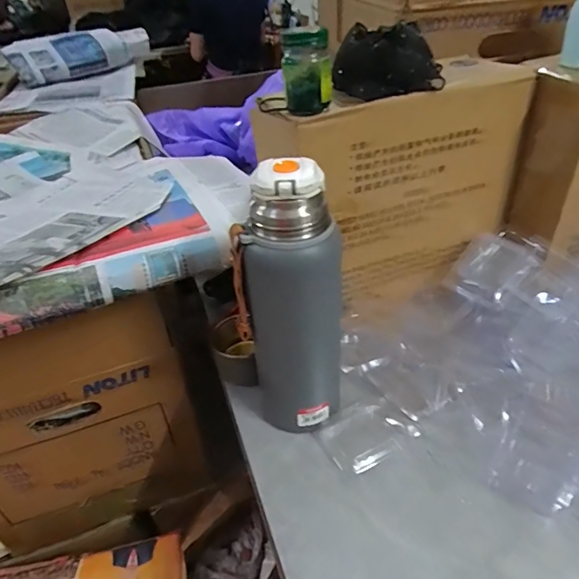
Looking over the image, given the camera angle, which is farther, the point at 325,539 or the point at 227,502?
the point at 227,502

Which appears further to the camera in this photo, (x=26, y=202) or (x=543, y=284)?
(x=26, y=202)

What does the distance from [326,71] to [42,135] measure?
2.356 ft

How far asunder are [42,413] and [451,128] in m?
0.590

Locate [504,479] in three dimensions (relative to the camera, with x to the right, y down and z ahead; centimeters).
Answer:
(19.3, 17.0, 41.3)

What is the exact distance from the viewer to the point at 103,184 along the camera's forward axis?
598 millimetres

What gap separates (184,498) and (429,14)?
830mm

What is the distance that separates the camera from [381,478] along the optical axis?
1.382 feet

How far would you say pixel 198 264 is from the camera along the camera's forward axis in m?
0.458

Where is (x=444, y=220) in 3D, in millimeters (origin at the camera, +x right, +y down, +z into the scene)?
(186, -83, 553)

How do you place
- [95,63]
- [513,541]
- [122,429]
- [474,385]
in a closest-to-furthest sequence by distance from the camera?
[513,541] → [474,385] → [122,429] → [95,63]

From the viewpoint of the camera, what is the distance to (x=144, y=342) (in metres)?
0.571

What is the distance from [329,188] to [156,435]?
44.5 centimetres

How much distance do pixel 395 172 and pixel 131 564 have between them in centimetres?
61.3

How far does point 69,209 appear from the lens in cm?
53.7

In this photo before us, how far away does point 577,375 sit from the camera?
466 mm

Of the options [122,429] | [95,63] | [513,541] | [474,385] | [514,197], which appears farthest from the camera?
[95,63]

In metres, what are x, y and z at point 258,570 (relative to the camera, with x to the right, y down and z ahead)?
(-0.043, 0.394, 0.647)

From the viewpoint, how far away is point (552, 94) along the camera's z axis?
489mm

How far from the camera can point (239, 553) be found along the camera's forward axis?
0.680 meters

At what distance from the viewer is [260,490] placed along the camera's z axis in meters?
0.417

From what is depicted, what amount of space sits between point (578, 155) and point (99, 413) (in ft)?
2.111

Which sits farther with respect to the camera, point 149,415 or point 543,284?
point 149,415
